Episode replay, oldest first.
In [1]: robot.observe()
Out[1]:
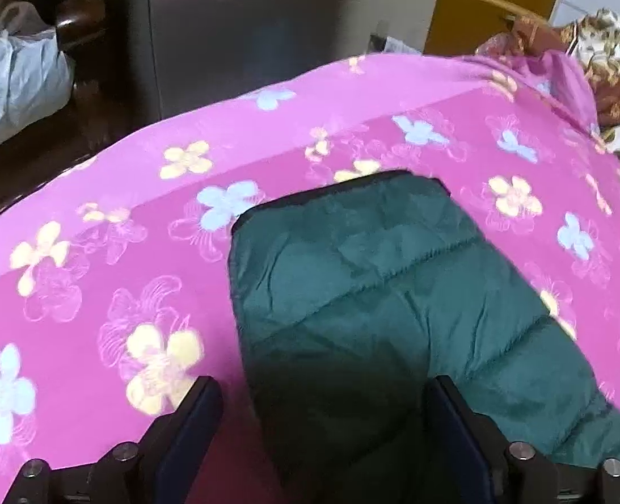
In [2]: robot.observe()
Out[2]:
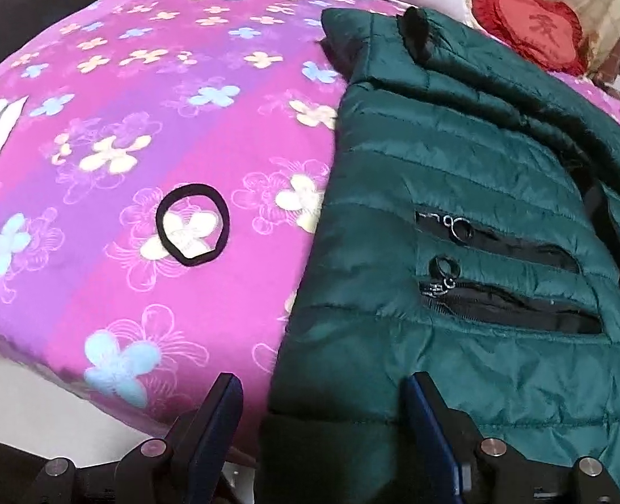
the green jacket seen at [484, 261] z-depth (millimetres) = 154
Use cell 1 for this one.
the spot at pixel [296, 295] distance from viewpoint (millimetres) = 121
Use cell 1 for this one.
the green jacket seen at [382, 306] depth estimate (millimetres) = 118
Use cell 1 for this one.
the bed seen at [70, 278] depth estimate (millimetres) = 142
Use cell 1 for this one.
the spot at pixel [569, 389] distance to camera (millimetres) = 101
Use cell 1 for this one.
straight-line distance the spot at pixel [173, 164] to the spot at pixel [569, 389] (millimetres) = 238
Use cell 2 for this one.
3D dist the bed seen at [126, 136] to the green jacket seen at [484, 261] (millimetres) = 233
